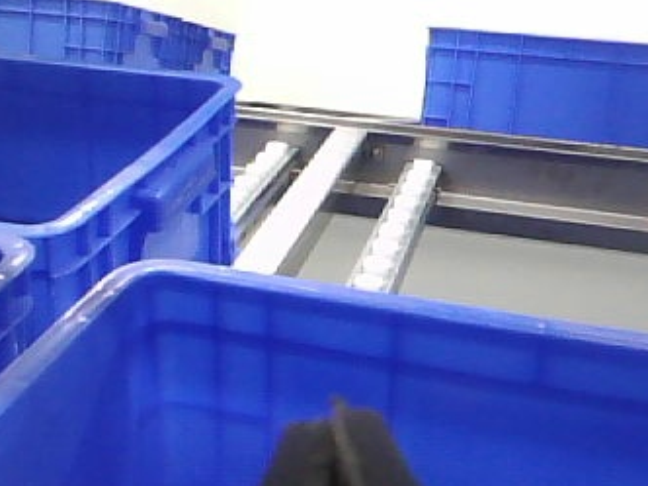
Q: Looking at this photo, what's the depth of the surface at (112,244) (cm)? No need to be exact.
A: Roughly 56 centimeters from the viewpoint.
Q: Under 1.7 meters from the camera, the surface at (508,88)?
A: yes
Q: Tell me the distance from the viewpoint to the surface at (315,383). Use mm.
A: 470 millimeters or so.
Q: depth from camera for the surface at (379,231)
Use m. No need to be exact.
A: 0.90 meters.
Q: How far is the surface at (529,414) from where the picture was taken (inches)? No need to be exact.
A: 18 inches.
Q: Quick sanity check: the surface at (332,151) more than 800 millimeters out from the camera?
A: yes
